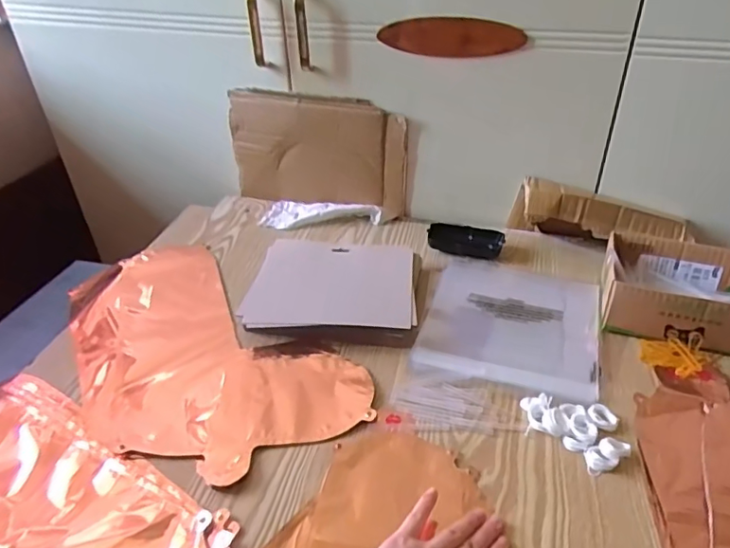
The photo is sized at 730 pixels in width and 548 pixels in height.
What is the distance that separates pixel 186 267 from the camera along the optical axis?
0.763m

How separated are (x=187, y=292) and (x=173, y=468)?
10.62 inches

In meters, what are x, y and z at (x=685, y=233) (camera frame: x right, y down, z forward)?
(0.460, -0.058, 0.737)

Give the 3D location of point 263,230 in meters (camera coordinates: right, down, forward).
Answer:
(-0.156, -0.067, 0.838)

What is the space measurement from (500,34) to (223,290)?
1.651 feet

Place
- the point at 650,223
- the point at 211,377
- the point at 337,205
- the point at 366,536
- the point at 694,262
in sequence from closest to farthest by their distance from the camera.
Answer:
the point at 366,536 < the point at 211,377 < the point at 694,262 < the point at 650,223 < the point at 337,205

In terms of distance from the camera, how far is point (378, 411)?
536 millimetres

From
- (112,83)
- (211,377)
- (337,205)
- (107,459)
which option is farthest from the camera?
(112,83)

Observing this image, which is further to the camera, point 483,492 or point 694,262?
point 694,262

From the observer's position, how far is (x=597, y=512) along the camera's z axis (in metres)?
0.441

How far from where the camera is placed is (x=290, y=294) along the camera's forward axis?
2.197ft

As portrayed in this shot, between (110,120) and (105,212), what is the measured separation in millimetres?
210

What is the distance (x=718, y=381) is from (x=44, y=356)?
0.744 m

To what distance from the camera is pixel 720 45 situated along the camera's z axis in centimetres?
65.1

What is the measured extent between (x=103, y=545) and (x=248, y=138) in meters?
0.618

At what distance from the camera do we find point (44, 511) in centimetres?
46.1

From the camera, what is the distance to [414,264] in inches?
27.98

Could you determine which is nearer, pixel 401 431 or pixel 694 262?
pixel 401 431

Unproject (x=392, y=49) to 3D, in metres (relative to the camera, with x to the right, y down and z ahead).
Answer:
(0.039, -0.314, 0.745)

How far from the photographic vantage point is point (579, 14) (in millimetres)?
1742

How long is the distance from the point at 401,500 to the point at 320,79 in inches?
23.42

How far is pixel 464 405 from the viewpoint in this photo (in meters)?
0.540

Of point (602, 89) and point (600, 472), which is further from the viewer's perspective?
point (602, 89)
